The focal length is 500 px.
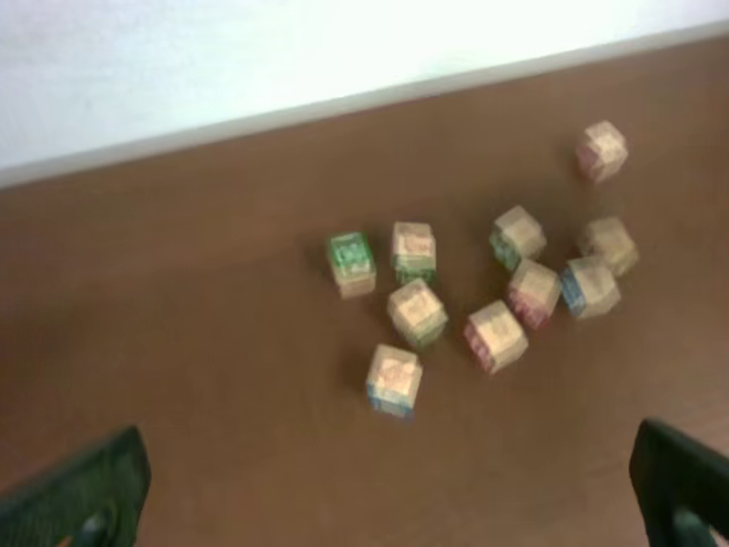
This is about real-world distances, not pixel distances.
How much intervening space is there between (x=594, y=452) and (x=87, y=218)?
0.459 metres

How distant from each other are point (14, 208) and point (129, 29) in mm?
191

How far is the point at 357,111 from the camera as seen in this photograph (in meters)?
0.512

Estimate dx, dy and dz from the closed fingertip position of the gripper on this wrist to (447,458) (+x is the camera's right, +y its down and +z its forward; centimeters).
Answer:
(5.5, 9.9, 25.5)

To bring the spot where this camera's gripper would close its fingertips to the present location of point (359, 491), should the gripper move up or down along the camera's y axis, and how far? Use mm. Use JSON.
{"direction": "down", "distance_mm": 116}

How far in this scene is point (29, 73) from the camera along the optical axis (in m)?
0.397

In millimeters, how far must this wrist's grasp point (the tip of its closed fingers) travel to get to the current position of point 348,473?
272

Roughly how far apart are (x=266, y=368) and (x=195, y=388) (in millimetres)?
53

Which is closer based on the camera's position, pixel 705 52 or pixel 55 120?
pixel 55 120

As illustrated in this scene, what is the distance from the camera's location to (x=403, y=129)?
50.2cm

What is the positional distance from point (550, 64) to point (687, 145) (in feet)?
0.574

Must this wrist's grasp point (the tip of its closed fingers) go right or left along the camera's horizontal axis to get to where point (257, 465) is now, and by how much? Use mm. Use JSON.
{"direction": "left", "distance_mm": 79}

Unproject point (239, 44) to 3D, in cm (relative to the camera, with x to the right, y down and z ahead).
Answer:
(-10.8, -19.7, 43.1)

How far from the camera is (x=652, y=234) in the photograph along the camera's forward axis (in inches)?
17.51

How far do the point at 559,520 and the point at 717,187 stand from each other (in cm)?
36.9

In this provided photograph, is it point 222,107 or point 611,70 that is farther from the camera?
point 611,70

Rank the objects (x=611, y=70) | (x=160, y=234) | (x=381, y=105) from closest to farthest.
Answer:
(x=160, y=234)
(x=381, y=105)
(x=611, y=70)

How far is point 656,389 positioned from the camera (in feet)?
1.228

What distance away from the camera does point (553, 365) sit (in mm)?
384

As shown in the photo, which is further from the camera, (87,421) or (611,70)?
(611,70)

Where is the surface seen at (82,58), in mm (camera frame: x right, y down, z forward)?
(-222, -170, 400)

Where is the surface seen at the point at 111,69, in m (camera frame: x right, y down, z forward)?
(-0.207, -0.168, 0.414)

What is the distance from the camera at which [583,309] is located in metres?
0.390

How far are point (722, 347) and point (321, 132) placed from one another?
16.17 inches

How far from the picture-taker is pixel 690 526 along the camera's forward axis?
0.079 metres

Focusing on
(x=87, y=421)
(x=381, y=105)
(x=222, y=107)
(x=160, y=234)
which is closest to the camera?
(x=87, y=421)

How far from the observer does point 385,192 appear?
46.4 centimetres
